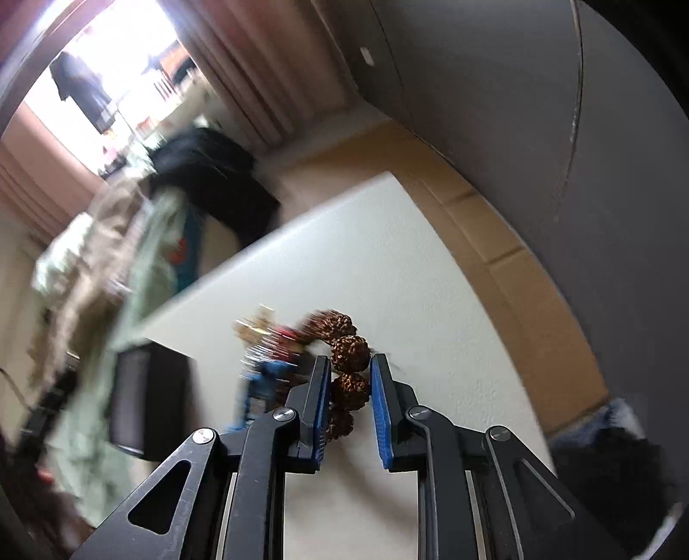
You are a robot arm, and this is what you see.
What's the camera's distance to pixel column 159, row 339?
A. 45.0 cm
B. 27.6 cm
B. 27.6 cm
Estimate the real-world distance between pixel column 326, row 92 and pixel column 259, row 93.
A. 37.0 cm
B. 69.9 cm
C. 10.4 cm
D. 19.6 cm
A. 37.0 cm
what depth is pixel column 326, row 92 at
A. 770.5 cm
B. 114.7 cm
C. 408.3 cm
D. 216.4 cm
B. 114.7 cm
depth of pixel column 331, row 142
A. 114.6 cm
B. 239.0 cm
A. 114.6 cm
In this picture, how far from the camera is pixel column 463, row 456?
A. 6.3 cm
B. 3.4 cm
A. 6.3 cm
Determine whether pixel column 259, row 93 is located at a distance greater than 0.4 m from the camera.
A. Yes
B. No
A. Yes
